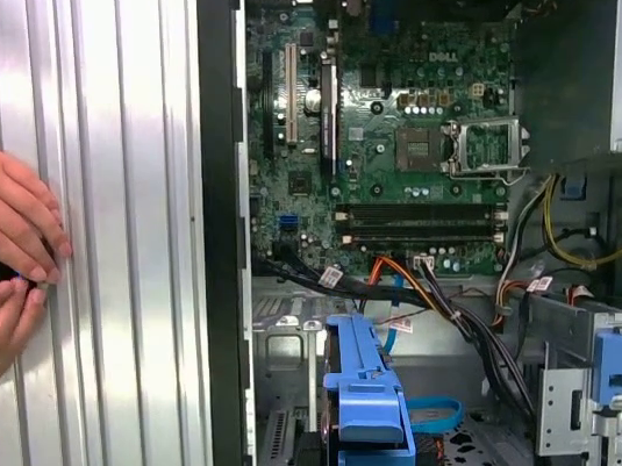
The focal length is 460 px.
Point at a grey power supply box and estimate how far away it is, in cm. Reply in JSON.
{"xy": [613, 66], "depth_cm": 29.1}
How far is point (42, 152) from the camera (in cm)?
43.4
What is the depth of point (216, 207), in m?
0.273
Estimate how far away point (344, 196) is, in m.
0.430
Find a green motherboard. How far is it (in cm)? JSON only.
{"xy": [355, 203], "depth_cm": 42.6}
